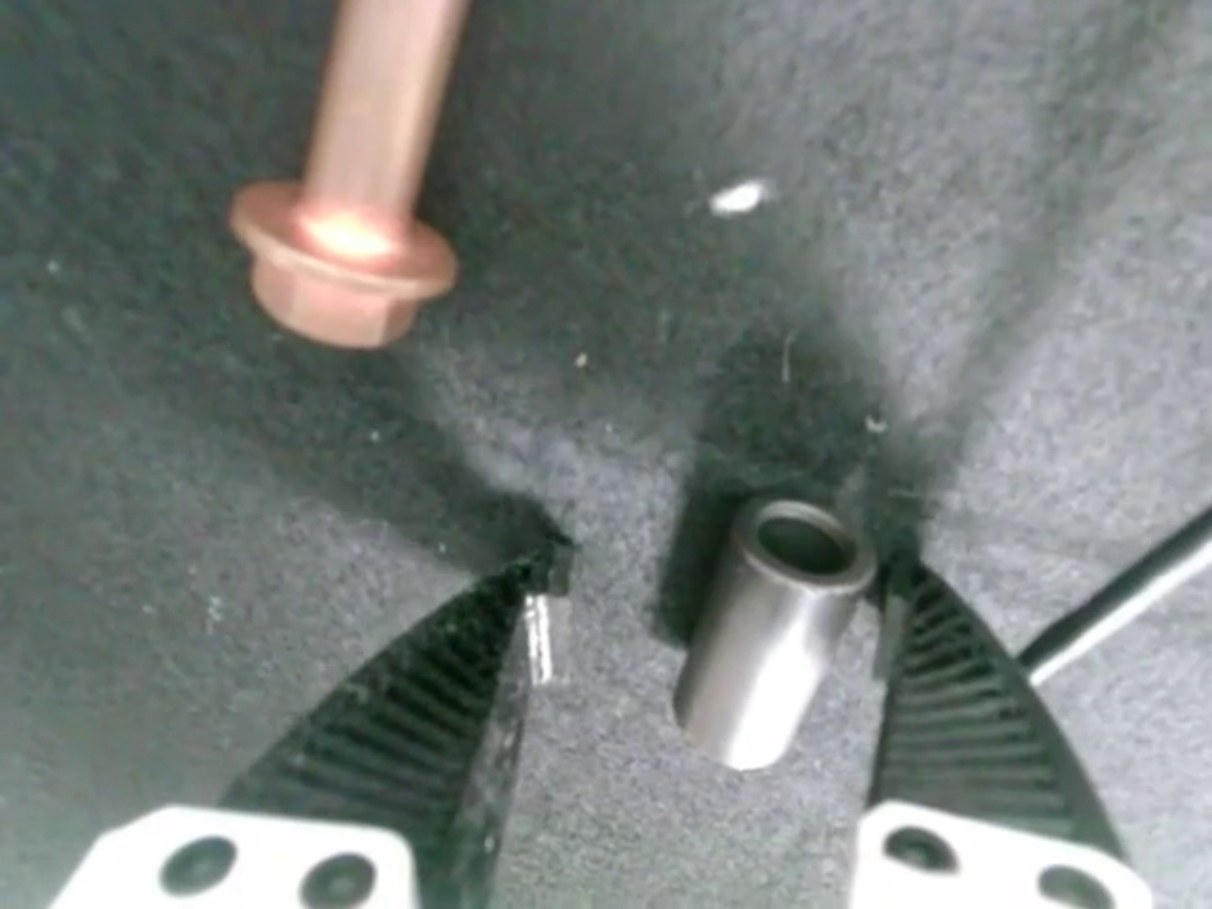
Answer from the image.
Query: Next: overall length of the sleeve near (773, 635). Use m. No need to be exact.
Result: Looks like 0.04 m.
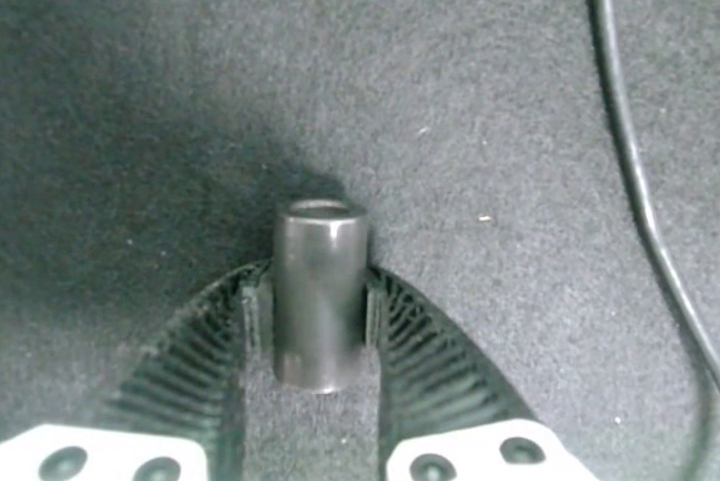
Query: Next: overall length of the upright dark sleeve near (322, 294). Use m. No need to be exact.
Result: Looks like 0.04 m.
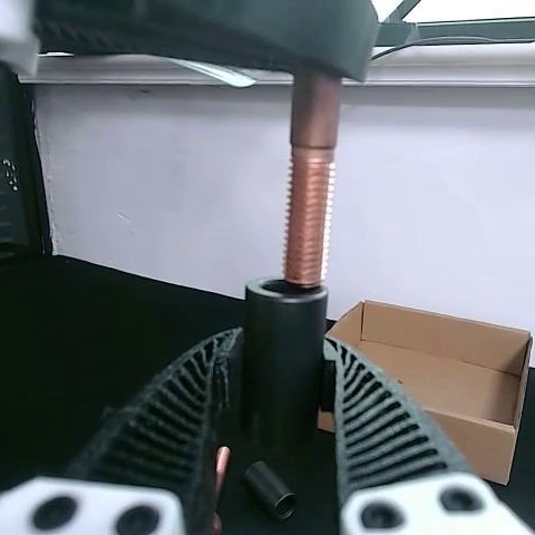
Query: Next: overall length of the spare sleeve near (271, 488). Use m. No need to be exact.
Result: Looks like 0.04 m.
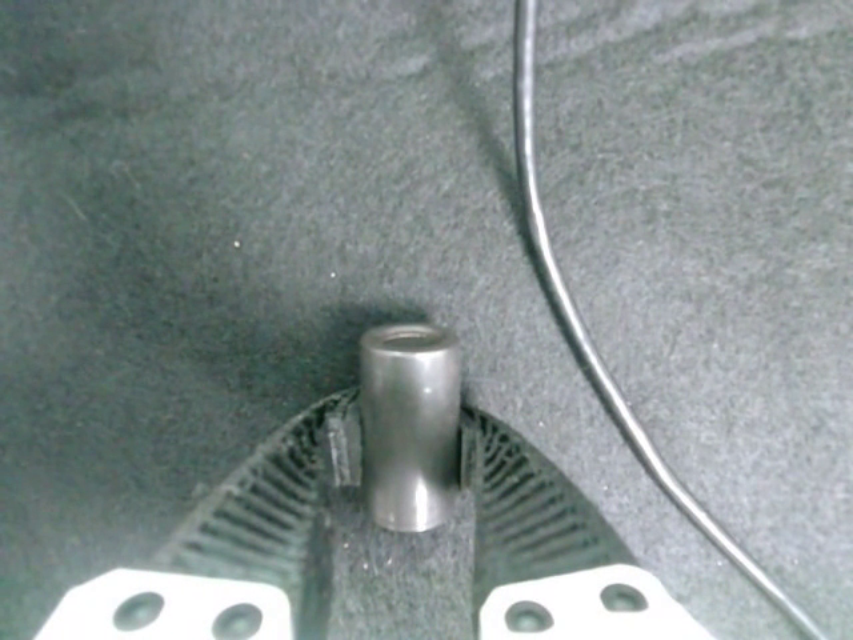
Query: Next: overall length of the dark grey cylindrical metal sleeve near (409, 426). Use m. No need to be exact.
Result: Looks like 0.04 m.
